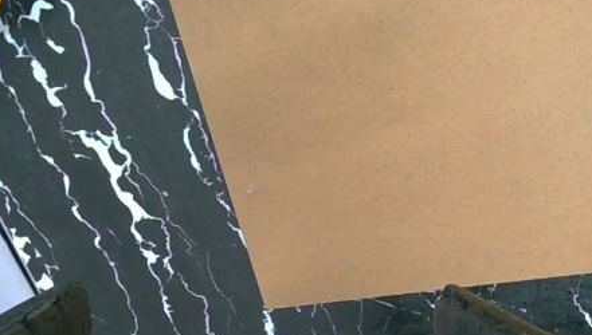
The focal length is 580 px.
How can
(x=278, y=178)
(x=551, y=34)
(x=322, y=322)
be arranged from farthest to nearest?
(x=322, y=322) → (x=278, y=178) → (x=551, y=34)

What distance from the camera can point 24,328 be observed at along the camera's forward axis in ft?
0.346

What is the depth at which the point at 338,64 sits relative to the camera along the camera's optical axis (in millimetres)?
287

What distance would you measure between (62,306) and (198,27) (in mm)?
199

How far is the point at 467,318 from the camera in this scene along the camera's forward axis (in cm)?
12.3

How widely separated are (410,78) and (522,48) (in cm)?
5.0

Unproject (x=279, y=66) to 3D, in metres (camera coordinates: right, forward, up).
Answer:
(-0.008, 0.293, 0.049)

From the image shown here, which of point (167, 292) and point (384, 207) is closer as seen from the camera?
point (384, 207)

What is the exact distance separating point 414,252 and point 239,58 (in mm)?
135

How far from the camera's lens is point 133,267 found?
0.356 metres

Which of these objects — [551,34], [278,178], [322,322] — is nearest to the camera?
[551,34]

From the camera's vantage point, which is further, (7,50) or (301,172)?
(7,50)

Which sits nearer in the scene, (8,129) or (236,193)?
(236,193)

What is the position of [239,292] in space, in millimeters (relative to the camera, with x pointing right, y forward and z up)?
(-34, 345, -76)

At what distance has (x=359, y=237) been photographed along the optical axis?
1.022 feet

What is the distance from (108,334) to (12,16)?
0.207m

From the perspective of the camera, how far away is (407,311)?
12.73 inches

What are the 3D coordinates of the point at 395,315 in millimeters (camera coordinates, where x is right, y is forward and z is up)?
(56, 326, -84)

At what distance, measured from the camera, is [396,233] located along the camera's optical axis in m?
0.306

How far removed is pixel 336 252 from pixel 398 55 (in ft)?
0.357

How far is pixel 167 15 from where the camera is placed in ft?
0.992

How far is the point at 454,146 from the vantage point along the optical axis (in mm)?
286

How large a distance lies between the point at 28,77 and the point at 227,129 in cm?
12.3
